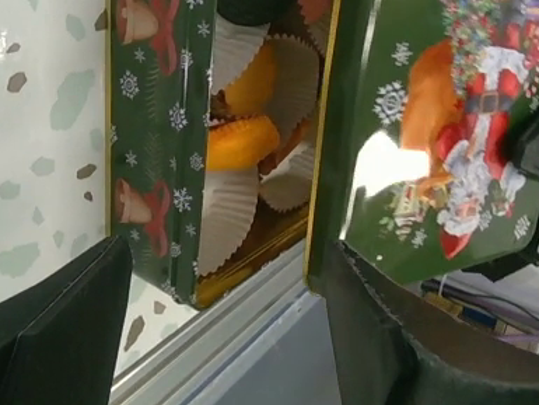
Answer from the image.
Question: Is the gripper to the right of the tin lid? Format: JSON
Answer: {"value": false}

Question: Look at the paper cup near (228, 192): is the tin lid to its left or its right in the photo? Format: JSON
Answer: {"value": "right"}

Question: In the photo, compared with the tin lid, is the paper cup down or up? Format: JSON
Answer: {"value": "down"}

